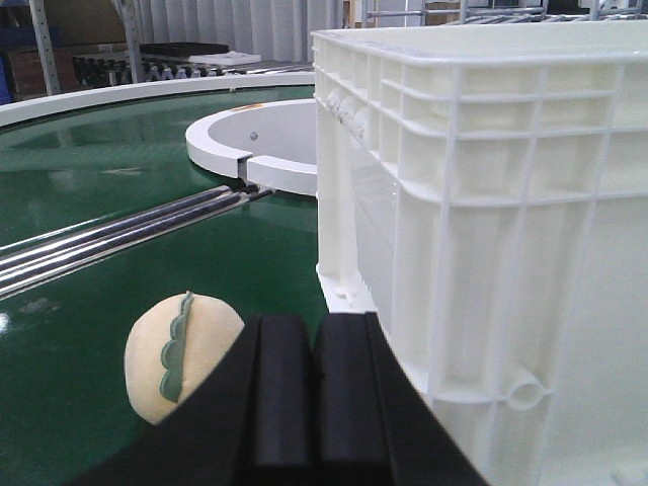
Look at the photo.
The camera is separated from the point at (x=79, y=291) by 0.47 meters.
The point at (x=590, y=407) is more remote from the camera than the point at (x=366, y=443) by 0.15 meters.
The point at (x=565, y=347) and the point at (x=256, y=262) sit about 0.35 meters from each other.
From where the picture was taken, the point at (x=565, y=347) is about 0.20 meters away.
Depth comparison of the point at (x=251, y=414) and the point at (x=256, y=262): the farther is the point at (x=256, y=262).
The point at (x=138, y=374) appears at a camera distance of 0.29 meters.
